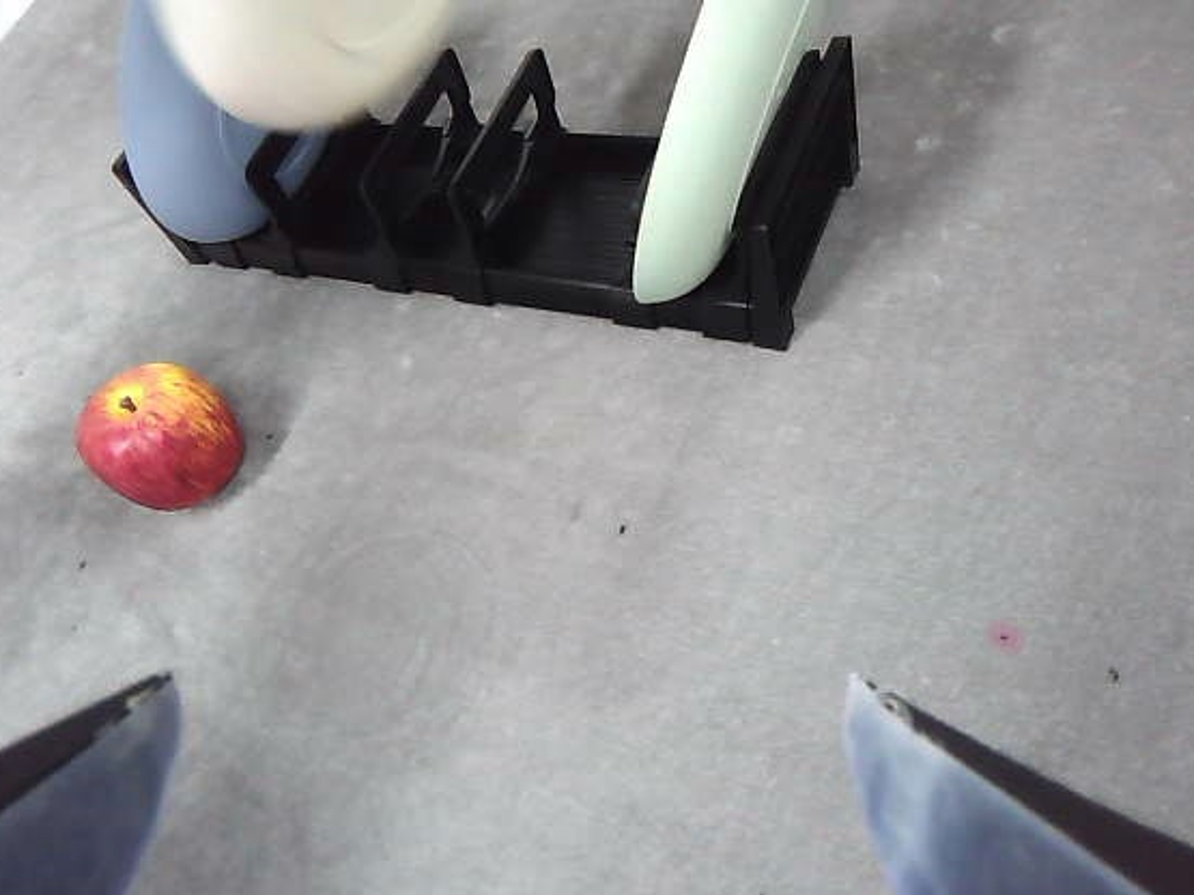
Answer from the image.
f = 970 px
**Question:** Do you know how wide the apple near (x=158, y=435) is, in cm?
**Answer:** To grasp the apple near (x=158, y=435), the gripper must open about 8 centimetres.

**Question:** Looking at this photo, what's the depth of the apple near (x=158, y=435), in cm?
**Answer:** The estimated depth of the apple near (x=158, y=435) from the camera is 47 centimetres.

